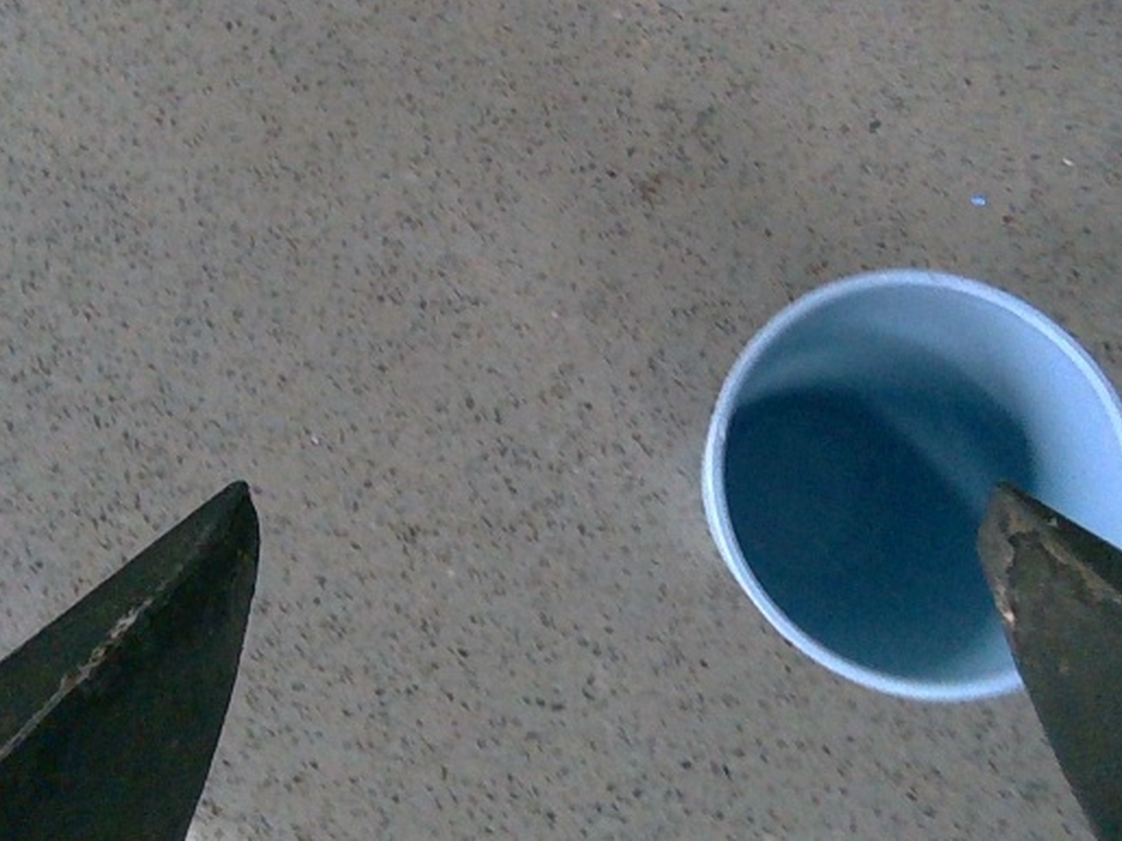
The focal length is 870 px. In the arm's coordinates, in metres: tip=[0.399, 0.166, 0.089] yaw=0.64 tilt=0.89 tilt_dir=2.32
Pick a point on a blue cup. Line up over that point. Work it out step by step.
Blue cup: at (828, 523)
Going straight down, the gripper lands at: (623, 598)
Error right in the picture ≈ 0.061 m
Error up in the picture ≈ 0.021 m
Picture right, in the arm's axes = (cos(yaw), sin(yaw)) = (cos(0.64), sin(0.64)) = (0.802, 0.597)
Picture up, in the arm's axes = (-sin(yaw), cos(yaw)) = (-0.597, 0.802)
Move = error right * picture right + error up * picture up = 0.061 * (0.802, 0.597) + 0.021 * (-0.597, 0.802) = (0.036, 0.053) m
New position = tip + move = (0.399, 0.166) + (0.036, 0.053) = (0.435, 0.219) m
Distance to move = sqrt(0.036^2 + 0.053^2) = 0.064 m
Lined up before the move (within 0.02 m)? 0.064 >= 0.02, so no
